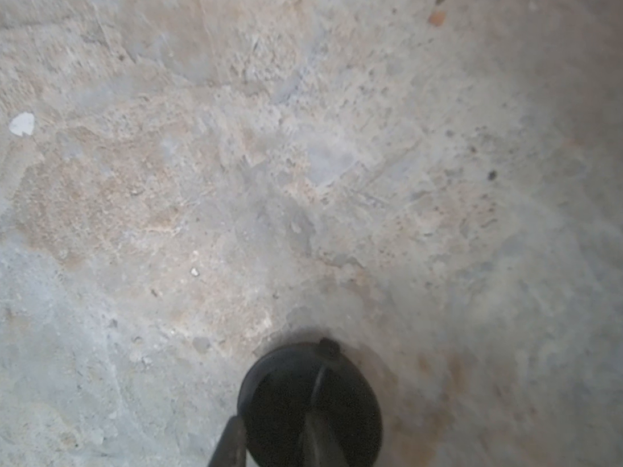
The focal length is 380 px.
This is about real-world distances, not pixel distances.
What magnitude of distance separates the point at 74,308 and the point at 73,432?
0.04m

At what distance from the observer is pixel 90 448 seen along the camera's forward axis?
11.4cm

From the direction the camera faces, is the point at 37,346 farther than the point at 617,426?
Yes

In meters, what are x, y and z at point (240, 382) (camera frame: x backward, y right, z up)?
(-0.104, -0.020, -0.037)

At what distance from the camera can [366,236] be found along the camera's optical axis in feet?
0.31

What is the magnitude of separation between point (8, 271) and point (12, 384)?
0.03 meters

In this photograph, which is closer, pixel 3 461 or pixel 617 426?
pixel 617 426

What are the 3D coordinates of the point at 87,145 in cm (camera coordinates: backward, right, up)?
(-10.4, -6.5, 2.4)

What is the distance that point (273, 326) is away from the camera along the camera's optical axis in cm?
10.1

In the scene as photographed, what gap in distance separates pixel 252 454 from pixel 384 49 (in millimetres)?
101

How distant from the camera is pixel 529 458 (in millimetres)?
96

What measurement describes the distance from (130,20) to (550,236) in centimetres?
11.6

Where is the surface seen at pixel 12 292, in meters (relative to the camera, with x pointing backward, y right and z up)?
(-0.113, -0.095, -0.017)

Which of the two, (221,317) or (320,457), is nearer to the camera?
(320,457)

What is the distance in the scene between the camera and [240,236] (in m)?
0.10

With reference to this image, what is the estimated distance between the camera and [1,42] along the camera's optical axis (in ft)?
0.34

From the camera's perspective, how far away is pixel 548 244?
90 millimetres

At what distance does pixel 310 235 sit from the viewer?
0.10 metres

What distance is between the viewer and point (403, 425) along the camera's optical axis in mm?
99

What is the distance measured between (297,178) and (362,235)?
0.02 metres
